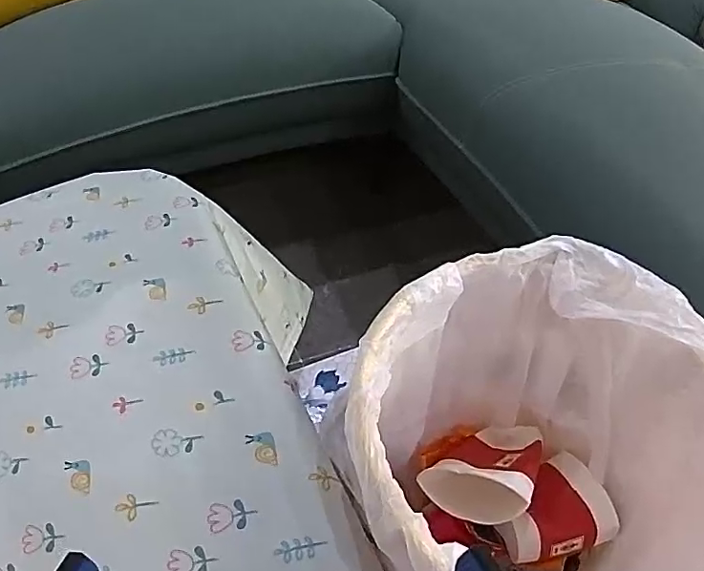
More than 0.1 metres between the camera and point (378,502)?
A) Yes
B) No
A
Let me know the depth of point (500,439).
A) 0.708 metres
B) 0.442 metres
B
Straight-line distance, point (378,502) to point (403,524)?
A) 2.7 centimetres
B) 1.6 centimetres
B
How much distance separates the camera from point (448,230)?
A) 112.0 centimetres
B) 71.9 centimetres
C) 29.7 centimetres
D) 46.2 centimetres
A
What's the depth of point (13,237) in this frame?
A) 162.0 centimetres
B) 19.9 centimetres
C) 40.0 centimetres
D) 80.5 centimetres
C
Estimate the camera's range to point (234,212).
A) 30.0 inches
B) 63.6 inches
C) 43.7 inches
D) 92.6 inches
C
